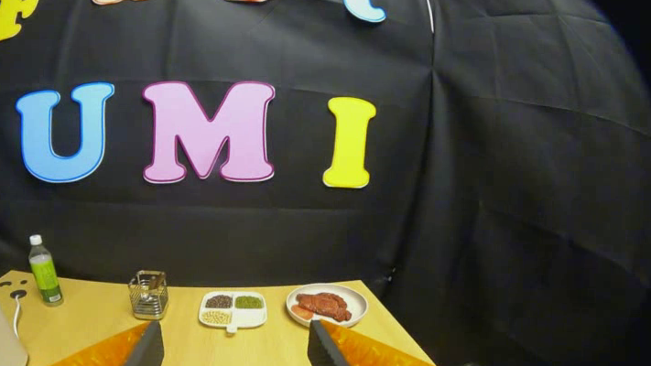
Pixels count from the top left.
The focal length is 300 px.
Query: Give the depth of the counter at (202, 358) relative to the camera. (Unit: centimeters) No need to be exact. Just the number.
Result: 46
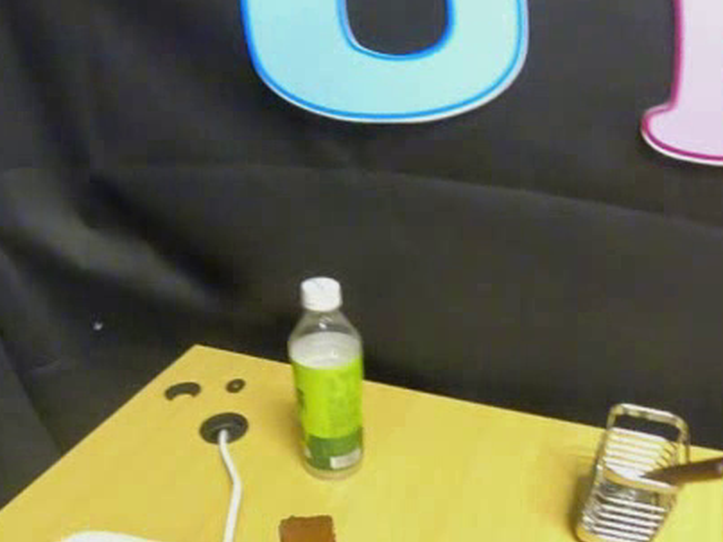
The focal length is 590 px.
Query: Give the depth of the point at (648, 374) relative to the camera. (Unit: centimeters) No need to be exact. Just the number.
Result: 62
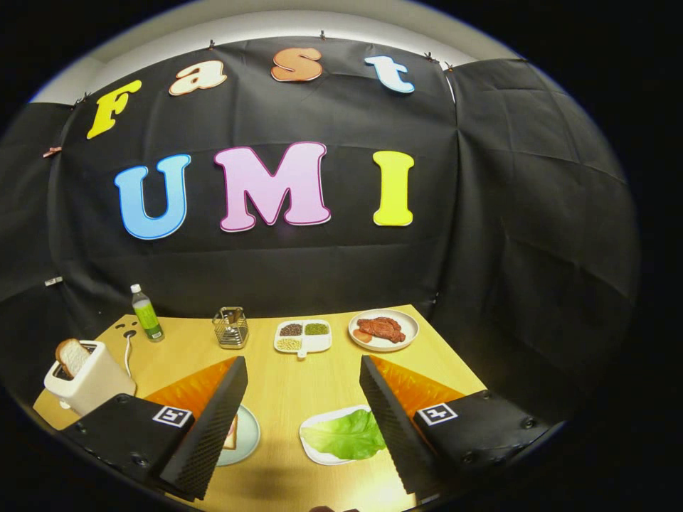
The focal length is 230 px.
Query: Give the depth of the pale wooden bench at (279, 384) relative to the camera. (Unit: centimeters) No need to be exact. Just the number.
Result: 44
